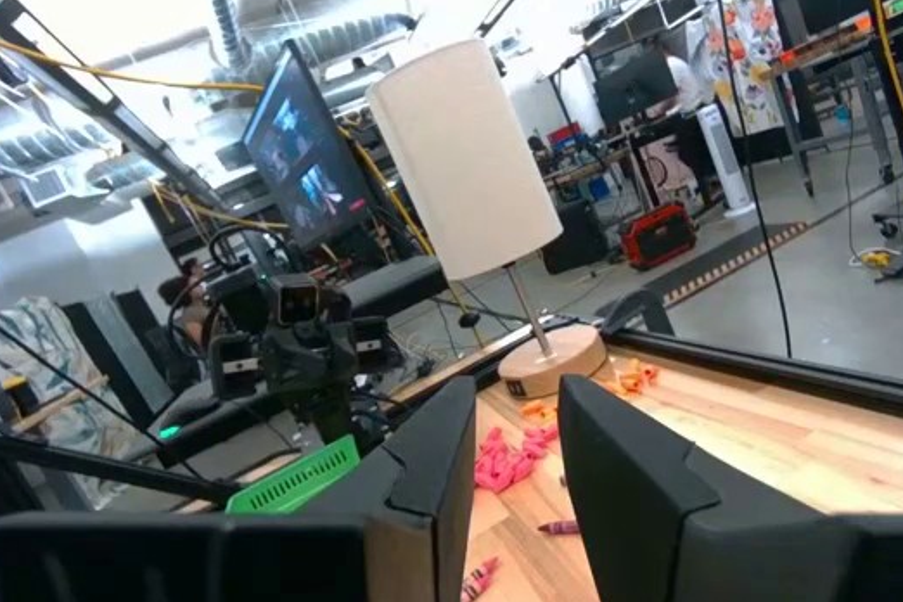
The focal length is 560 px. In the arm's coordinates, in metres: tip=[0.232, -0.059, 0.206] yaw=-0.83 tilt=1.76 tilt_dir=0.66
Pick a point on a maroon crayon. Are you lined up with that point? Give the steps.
Maroon crayon: at (561, 528)
Spot straight below the gripper: below the image
Error right in the image: about -0.026 m
Error up in the image: about 0.291 m
Image right, in the arm's axes = (cos(yaw), sin(yaw)) = (cos(-0.83), sin(-0.83)) = (0.675, -0.738)
Image up, in the arm's axes = (-sin(yaw), cos(yaw)) = (0.738, 0.675)
Move = error right * image right + error up * image up = -0.026 * (0.675, -0.738) + 0.291 * (0.738, 0.675) = (0.197, 0.216) m
New position = tip + move = (0.232, -0.059) + (0.197, 0.216) = (0.429, 0.157) m
Distance to move = sqrt(0.197^2 + 0.216^2) = 0.292 m
Lined up (within 0.02 m)? 0.292 >= 0.02, so no
